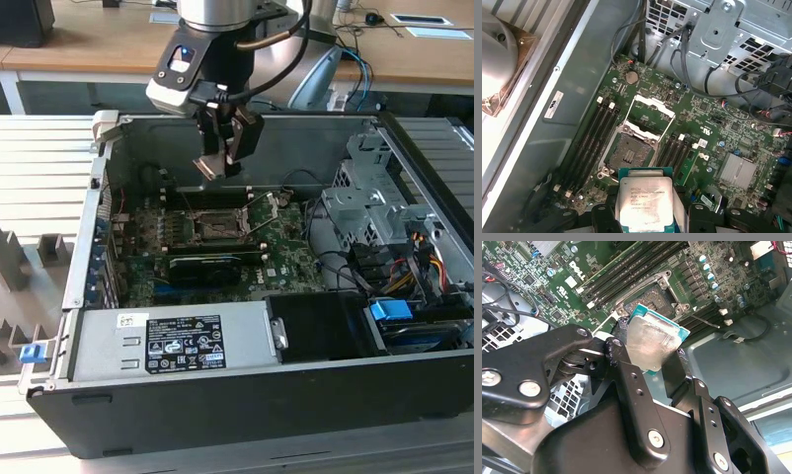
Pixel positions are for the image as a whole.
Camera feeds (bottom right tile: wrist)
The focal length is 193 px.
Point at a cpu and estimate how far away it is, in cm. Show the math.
Pixel: (654, 343)
Opposite edges: (627, 328), (671, 353)
Size in pixels = sqrt((671 - 627)**2 + (353 - 328)**2) = 51 px
Real size ~ 3.9 cm
Distance from the camera = focal length * real size / size in pixels = 193 * 3.9 / 51 = 14.8 cm
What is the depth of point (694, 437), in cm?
7.9
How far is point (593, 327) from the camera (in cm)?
30.5
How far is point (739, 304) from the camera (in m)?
0.27
